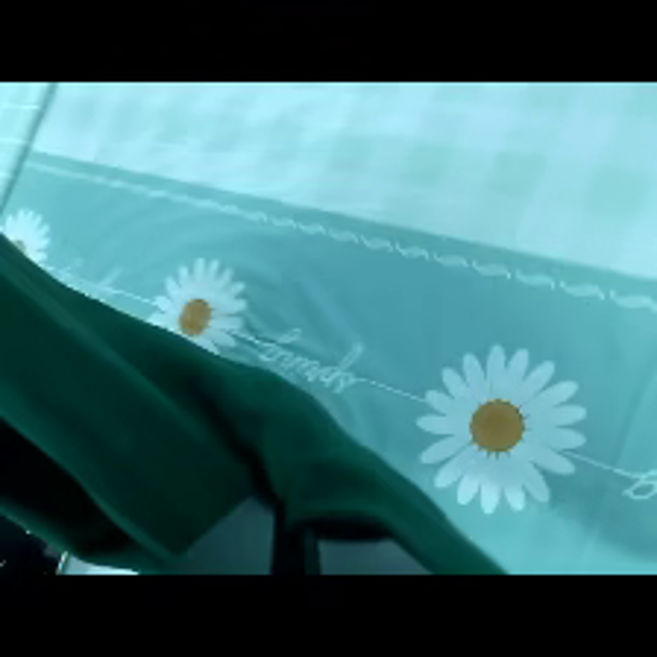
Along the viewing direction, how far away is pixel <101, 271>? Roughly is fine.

71 centimetres

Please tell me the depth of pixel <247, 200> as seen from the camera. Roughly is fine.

63 centimetres

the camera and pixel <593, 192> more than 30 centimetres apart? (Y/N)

Y

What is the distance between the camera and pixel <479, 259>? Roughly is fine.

51 centimetres

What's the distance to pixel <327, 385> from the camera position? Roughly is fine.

55 centimetres

